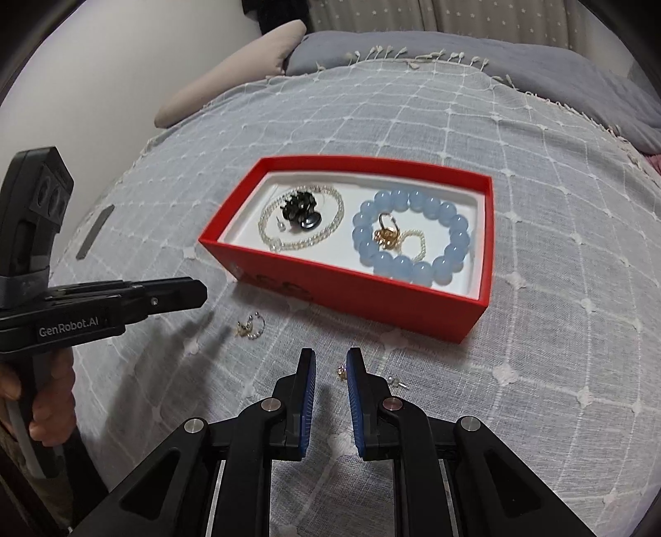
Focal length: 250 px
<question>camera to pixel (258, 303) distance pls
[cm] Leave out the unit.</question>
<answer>18.9</answer>
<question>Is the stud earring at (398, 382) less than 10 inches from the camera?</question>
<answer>Yes</answer>
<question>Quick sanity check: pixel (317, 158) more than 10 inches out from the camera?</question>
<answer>No</answer>
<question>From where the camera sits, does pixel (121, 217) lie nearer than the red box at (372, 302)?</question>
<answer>No</answer>
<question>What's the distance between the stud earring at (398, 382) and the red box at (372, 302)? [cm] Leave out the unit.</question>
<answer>5.0</answer>
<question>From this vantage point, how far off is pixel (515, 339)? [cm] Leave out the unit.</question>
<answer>12.9</answer>
